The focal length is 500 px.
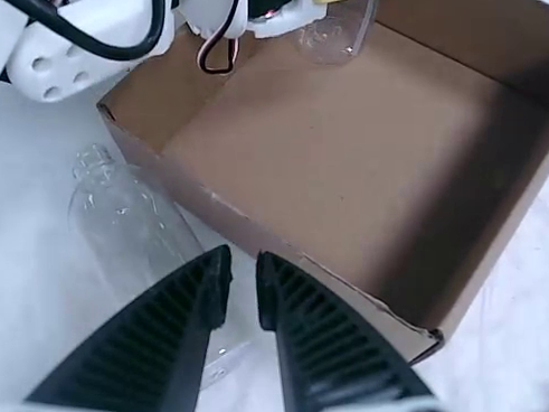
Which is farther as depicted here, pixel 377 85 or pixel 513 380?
pixel 377 85

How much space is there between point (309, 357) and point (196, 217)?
158mm

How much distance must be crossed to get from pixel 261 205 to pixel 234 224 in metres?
0.038

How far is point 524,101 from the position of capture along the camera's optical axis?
0.279 m

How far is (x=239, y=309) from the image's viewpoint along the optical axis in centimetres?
22.7

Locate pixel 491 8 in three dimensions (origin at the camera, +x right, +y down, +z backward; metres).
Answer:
(0.106, -0.096, -0.248)

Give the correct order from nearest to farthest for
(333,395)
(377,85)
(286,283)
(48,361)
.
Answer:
(333,395) → (286,283) → (48,361) → (377,85)

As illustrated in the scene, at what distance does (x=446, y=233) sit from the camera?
0.243 metres

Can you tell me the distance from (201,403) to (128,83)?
0.137 m

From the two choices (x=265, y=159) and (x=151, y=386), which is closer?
(x=151, y=386)

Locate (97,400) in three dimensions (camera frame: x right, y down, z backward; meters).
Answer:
(-0.029, 0.032, -0.083)

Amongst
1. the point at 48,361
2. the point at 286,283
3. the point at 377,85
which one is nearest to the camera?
the point at 286,283

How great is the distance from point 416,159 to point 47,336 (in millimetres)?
195

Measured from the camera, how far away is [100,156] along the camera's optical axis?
255 millimetres

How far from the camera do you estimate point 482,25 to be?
25.8 cm

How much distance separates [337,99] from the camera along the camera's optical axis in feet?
0.913

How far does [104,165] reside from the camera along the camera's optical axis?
25.3 centimetres

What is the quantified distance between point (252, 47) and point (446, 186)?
132 mm

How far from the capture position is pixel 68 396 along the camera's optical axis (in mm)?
82

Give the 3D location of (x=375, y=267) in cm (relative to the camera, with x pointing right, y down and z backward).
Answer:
(4.7, 2.8, -23.5)

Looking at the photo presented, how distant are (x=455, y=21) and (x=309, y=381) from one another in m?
0.236

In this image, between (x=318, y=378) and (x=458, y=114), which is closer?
(x=318, y=378)

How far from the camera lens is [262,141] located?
0.265m
